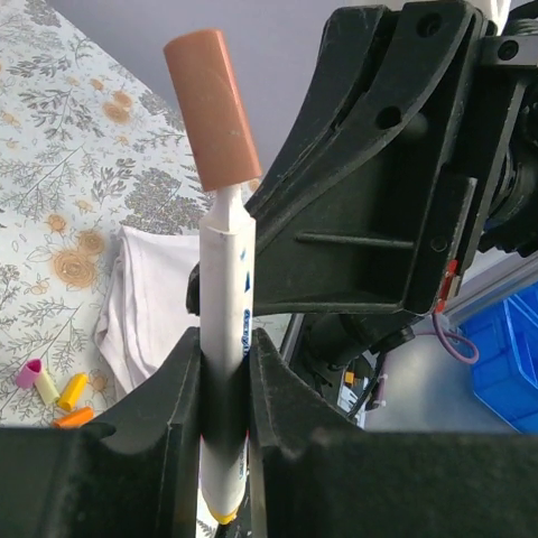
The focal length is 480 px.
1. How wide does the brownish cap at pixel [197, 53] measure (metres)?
Approximately 0.012 metres.
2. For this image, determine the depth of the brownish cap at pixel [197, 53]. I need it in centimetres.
The camera is 9.4 centimetres from the brownish cap at pixel [197, 53].
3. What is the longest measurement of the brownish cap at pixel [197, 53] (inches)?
It comes to about 1.2 inches.
